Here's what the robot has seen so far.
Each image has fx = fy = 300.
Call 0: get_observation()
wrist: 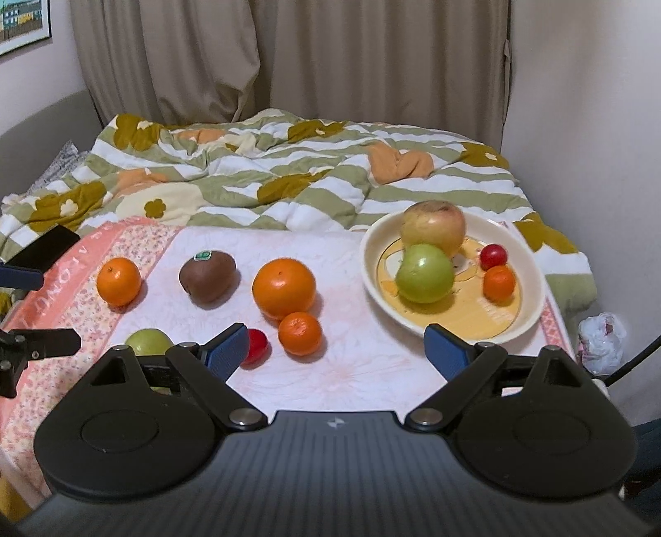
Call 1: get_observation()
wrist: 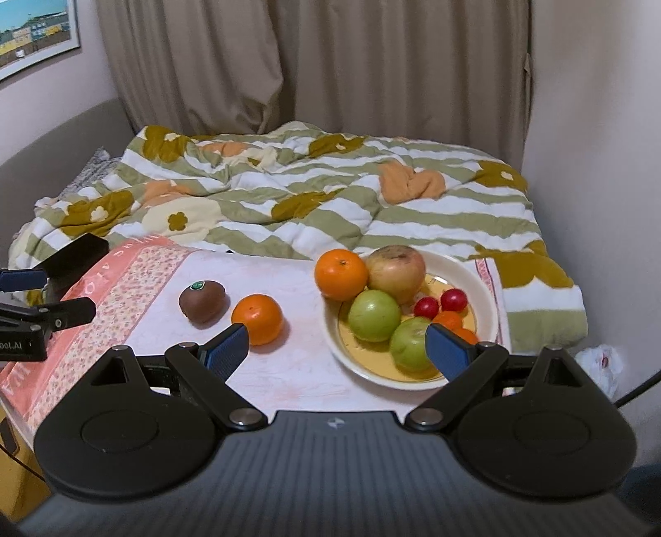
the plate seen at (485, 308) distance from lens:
32.4 centimetres
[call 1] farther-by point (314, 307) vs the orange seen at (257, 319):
6.1 centimetres
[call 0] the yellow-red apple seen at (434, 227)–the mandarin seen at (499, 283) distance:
8.7 centimetres
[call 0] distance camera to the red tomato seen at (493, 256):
30.7 centimetres
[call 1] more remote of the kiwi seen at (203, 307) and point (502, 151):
point (502, 151)
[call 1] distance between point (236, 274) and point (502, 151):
137.6 centimetres
